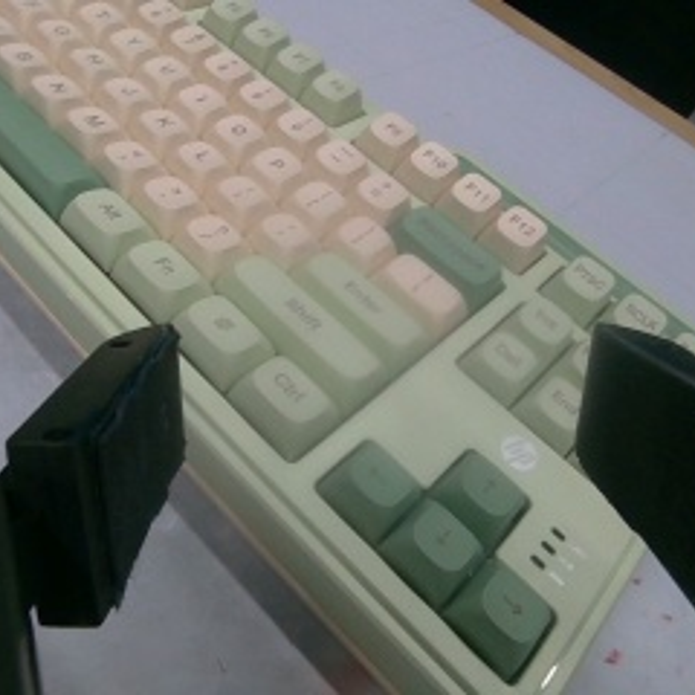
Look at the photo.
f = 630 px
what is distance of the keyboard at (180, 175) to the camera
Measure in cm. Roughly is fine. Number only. 19
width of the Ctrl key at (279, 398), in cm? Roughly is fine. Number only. 2
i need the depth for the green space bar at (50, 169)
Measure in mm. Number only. 173
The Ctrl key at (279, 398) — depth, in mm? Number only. 146
